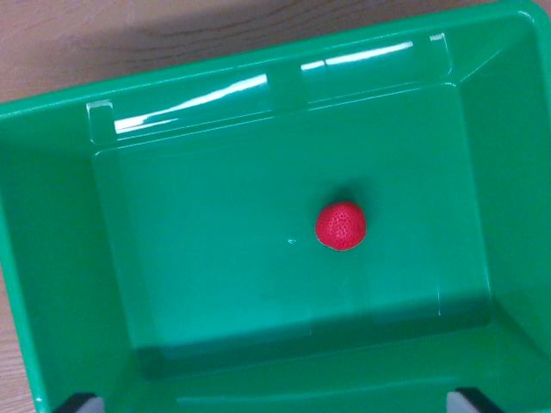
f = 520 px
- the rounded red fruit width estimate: 5.0 cm
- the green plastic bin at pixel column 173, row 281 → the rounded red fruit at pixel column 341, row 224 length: 19.6 cm
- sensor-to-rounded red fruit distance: 50.9 cm
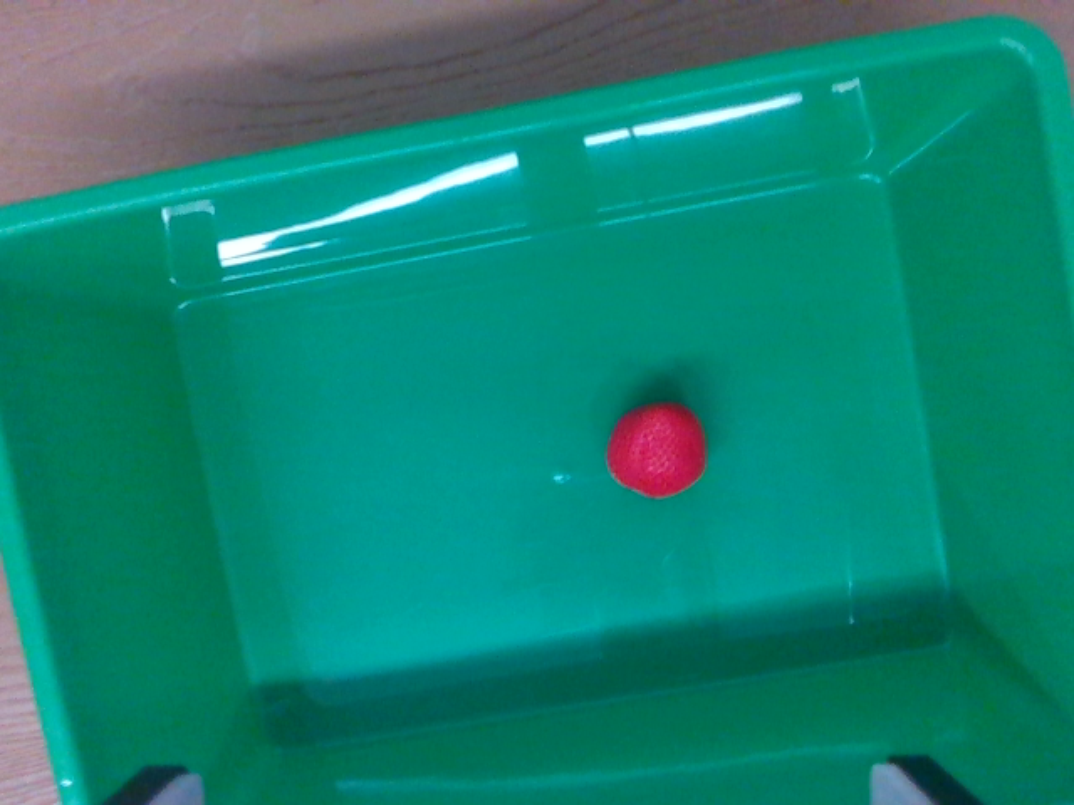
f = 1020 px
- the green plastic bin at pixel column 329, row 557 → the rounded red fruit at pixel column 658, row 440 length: 19.8 cm
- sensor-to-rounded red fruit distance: 51.3 cm
